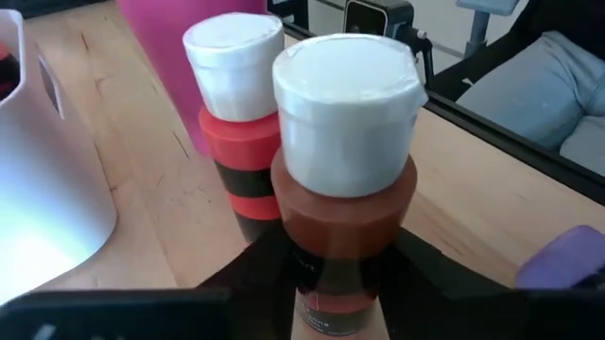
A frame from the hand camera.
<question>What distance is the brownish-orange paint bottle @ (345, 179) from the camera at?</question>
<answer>6.1 centimeters.</answer>
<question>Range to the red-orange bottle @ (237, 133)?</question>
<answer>8.9 centimeters.</answer>
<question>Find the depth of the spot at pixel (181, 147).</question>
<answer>20.2 centimeters.</answer>
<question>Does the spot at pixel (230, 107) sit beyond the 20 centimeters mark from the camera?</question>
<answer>Nope.</answer>
